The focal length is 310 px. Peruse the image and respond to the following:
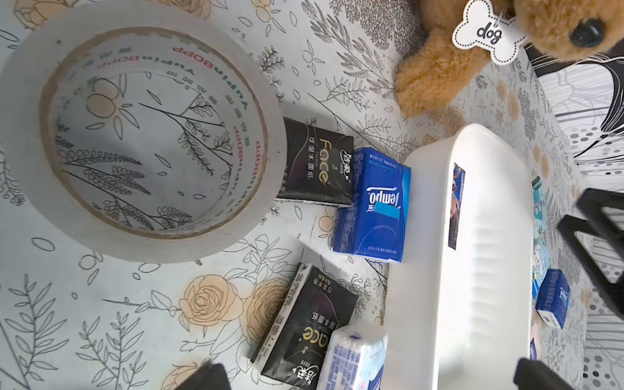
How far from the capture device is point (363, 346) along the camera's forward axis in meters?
0.18

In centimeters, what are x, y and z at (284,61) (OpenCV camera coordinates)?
(-1.7, -8.6, 22.2)

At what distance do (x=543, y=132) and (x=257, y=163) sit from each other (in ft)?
1.82

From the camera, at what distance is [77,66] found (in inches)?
5.26

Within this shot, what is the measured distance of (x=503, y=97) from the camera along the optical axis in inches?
16.13

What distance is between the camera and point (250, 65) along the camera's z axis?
159mm

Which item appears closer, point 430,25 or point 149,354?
point 149,354

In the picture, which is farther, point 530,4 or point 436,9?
point 436,9

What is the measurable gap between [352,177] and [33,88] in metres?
0.16

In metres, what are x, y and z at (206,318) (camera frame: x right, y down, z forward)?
(-0.057, 0.065, 0.187)

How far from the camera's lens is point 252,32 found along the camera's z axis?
0.689 ft

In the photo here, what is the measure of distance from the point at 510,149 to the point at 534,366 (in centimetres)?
24.5

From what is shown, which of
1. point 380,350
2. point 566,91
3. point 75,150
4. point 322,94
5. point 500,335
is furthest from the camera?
point 566,91

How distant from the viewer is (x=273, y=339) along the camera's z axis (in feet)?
0.62

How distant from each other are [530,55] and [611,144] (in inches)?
11.20

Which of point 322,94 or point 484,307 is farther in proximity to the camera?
point 484,307

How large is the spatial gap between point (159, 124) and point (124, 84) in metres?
0.02

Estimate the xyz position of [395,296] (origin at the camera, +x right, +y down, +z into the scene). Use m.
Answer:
(0.068, 0.077, 0.244)

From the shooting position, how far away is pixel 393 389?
0.23 meters

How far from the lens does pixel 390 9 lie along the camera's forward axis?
0.28 meters

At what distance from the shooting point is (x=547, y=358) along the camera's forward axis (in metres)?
0.47

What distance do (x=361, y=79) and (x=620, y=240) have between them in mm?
219

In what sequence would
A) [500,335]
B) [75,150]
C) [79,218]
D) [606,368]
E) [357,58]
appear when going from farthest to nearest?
[606,368], [500,335], [357,58], [75,150], [79,218]
